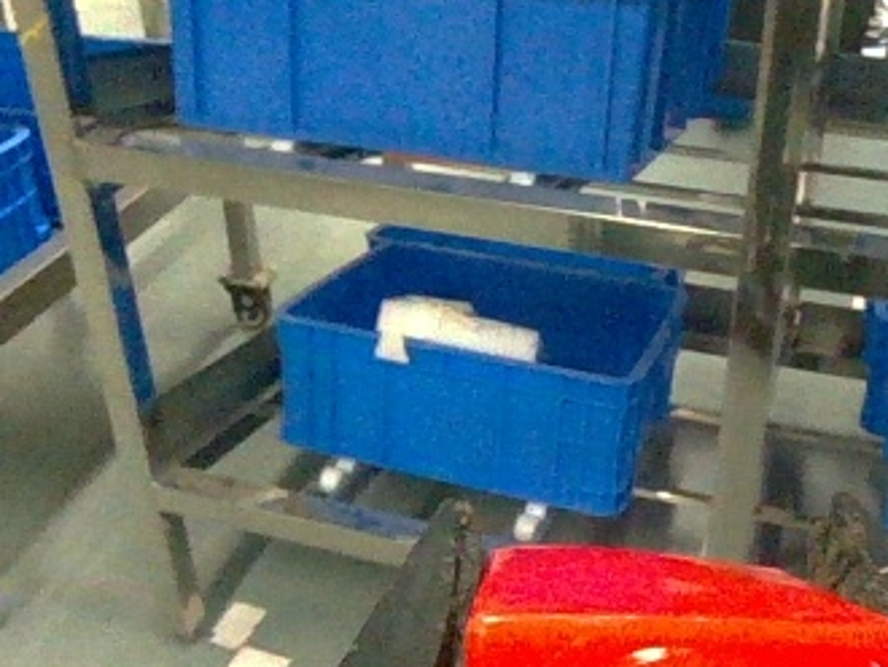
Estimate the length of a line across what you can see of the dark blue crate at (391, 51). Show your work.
Real size ≈ 45.0 cm
Endpoints: (177, 35), (670, 74)
Size in pixels = √((670 - 177)² + (74 - 35)²) = 495 px
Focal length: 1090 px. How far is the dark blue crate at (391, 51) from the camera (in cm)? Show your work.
Depth = focal length · real size / size in pixels = 1090 · 45.0 / 495 = 99.1 cm
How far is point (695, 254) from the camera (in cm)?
86.6
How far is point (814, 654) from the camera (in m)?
0.079
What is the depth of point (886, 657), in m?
0.076
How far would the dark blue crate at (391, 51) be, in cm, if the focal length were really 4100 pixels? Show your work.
Depth = focal length · real size / size in pixels = 4100 · 45.0 / 495 = 372.7 cm
